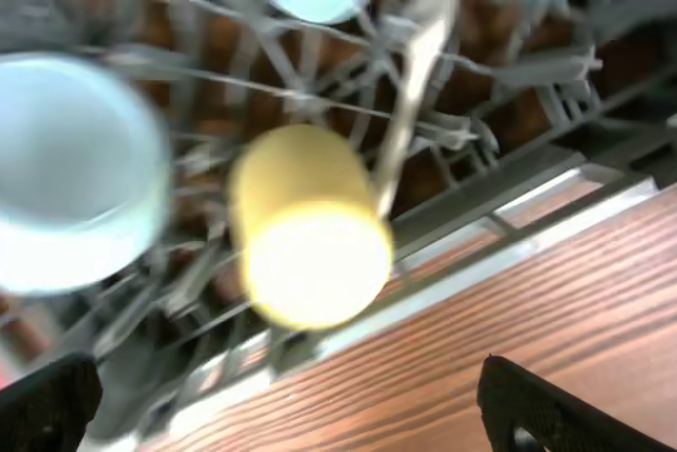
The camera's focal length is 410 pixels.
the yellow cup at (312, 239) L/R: right
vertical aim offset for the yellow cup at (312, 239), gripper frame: 0.001 m up
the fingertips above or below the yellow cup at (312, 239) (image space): below
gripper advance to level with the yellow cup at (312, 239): 0.069 m
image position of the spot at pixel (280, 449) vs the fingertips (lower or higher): lower
